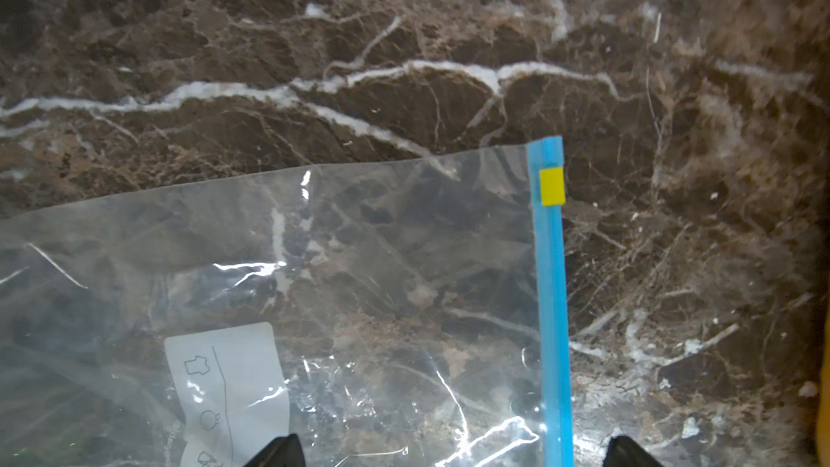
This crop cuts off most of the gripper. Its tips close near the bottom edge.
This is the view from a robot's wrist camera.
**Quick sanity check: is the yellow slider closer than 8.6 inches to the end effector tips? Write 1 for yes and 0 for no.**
1

